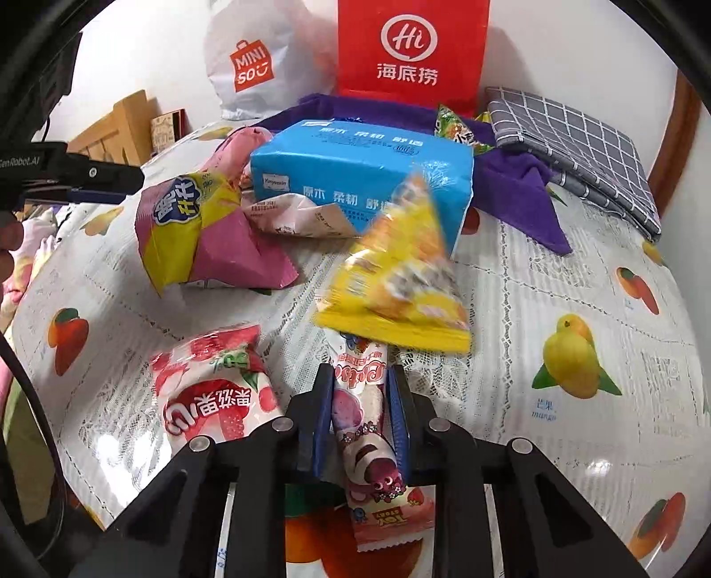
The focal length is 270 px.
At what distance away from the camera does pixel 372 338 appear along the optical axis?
115 mm

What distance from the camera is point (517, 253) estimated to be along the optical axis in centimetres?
19.1

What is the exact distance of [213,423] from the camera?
9.9 cm

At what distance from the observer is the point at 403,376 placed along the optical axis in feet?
0.34

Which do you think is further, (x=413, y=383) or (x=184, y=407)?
(x=413, y=383)

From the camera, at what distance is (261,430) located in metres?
0.07

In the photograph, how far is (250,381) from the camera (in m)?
0.11

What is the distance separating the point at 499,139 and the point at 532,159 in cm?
6.5

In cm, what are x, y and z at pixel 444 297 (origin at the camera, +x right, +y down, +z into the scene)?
(3.7, -0.2, 11.7)

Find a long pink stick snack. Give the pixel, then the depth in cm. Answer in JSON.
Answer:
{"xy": [364, 426], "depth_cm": 9.7}

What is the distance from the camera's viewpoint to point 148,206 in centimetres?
12.9

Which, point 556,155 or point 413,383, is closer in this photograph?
point 413,383

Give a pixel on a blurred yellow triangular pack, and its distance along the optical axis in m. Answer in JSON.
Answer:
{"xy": [399, 284], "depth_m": 0.114}

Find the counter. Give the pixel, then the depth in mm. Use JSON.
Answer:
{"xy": [556, 275], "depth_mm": 179}

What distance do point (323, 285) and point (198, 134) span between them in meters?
0.47

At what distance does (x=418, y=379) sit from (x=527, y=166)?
10.52 inches

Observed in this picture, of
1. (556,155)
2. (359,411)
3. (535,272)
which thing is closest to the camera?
(359,411)

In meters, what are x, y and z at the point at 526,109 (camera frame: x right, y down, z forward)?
(0.286, -0.334, 0.319)

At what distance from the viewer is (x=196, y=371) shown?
0.334ft

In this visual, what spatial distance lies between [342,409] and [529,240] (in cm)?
20.8

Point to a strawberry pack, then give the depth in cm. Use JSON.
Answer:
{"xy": [213, 391], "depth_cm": 10.3}
